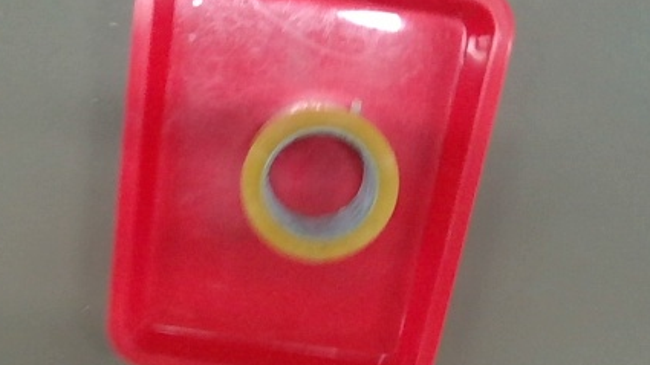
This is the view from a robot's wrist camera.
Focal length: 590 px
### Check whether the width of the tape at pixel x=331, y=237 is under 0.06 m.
No.

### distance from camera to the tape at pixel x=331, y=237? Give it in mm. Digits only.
432

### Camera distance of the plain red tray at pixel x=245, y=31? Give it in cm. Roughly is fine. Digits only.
44

